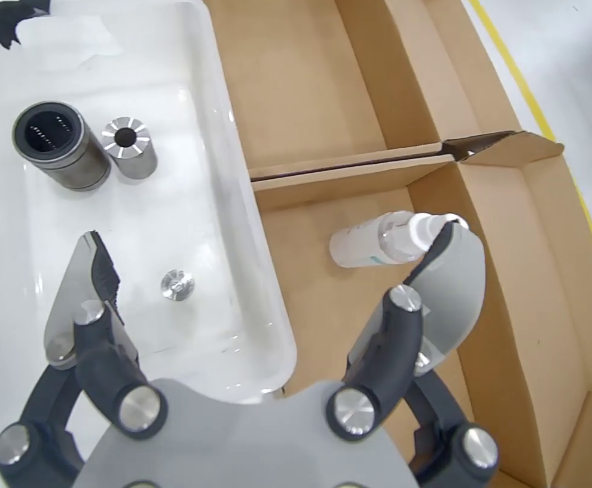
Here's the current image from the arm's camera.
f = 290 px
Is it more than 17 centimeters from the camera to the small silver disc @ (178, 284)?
yes

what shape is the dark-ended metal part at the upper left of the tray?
a hollow cylinder

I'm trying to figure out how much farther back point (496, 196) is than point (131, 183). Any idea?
6.6 centimeters

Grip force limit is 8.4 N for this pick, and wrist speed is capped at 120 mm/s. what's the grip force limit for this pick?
The grip force limit is 8.4 N.

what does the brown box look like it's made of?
It looks like it's made of cardboard.

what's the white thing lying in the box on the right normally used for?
holding and dispensing liquid

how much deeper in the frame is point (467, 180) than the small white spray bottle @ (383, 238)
6.7 centimeters

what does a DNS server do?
turns domain names into IP addresses

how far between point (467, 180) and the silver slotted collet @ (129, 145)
31.6 centimeters

